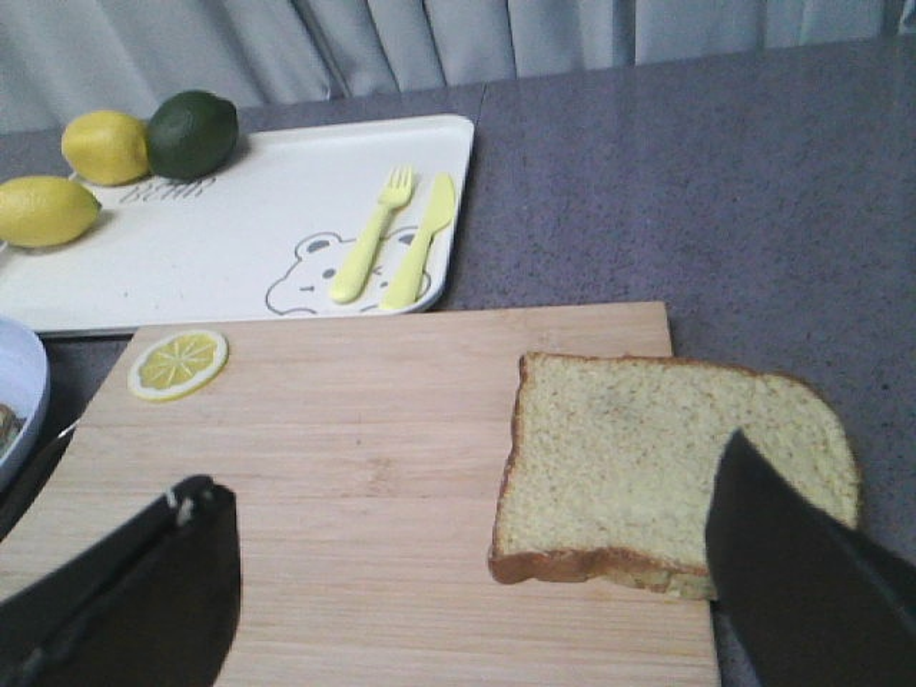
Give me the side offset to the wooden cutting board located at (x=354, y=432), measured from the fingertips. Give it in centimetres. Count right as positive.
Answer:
-5.6
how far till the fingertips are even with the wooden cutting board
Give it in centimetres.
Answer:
22.2
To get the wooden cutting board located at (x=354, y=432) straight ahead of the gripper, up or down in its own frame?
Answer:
down
